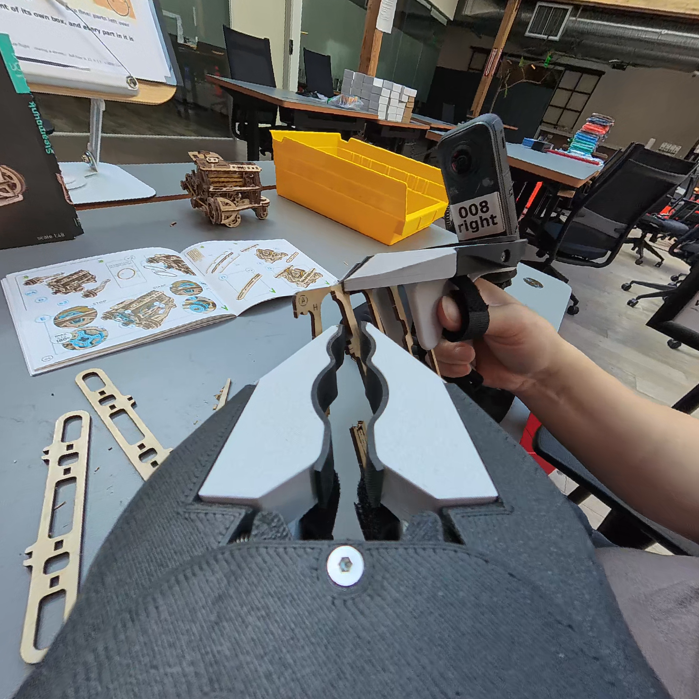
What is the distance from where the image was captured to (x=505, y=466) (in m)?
0.07

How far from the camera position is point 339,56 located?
4.92 metres

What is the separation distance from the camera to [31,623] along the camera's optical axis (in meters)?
0.13

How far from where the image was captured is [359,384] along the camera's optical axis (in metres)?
0.28

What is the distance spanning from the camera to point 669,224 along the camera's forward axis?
336.9 centimetres

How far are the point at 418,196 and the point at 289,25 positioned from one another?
17.806ft

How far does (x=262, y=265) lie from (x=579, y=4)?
8035 mm

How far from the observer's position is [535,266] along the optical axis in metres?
2.22

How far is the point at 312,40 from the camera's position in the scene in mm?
4528

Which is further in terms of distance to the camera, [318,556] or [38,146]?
[38,146]

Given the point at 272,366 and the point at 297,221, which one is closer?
the point at 272,366

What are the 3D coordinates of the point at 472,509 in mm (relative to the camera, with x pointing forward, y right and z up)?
(61, 25, -33)

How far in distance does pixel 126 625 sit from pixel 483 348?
0.24 m

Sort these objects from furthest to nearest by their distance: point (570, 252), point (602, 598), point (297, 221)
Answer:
point (570, 252)
point (297, 221)
point (602, 598)

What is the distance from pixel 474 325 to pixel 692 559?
0.852ft

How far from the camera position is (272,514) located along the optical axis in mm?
60

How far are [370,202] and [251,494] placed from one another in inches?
20.35

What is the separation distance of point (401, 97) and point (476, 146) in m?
3.56

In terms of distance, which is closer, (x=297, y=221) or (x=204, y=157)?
(x=204, y=157)

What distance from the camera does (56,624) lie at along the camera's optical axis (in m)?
0.13

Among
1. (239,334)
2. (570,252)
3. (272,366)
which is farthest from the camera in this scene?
(570,252)

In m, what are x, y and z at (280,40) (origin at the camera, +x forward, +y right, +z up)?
(4.235, -0.934, 4.212)

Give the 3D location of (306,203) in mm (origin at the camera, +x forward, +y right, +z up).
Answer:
(581, -81, 276)
